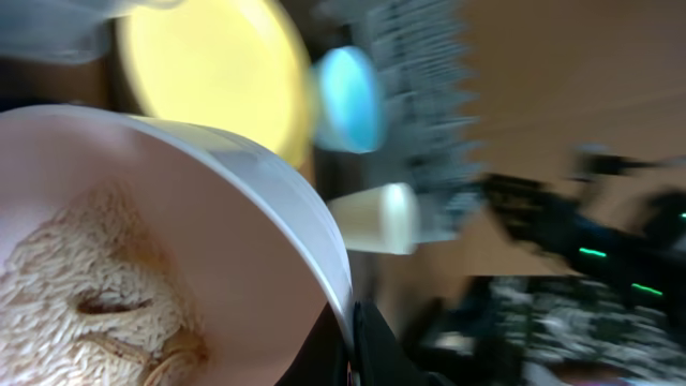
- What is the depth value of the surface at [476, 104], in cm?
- 93.4 cm.
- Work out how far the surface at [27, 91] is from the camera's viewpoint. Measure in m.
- 0.184 m.
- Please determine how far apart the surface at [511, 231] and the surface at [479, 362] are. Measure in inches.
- 8.3 in.
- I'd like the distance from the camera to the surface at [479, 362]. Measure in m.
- 0.464 m.
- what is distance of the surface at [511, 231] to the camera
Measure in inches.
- 14.5 in.
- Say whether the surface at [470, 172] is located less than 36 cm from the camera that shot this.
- No.
